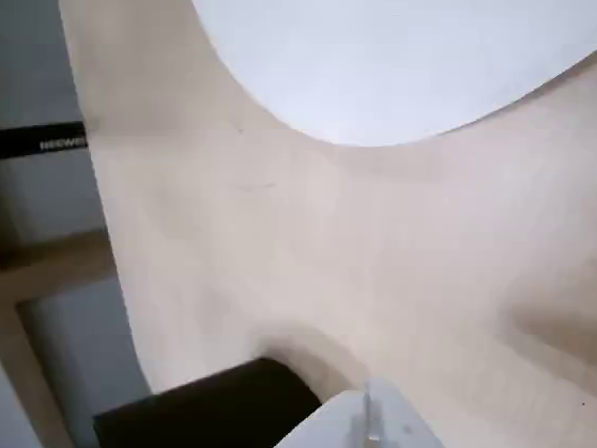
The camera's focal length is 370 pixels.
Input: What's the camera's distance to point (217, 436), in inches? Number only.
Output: 5.3
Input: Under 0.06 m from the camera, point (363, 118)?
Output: No.
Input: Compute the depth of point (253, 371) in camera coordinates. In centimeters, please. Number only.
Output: 17.0
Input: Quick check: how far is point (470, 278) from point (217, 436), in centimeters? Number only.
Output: 10.9
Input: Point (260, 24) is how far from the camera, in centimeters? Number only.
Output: 12.2
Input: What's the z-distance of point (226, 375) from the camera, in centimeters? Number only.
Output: 16.6
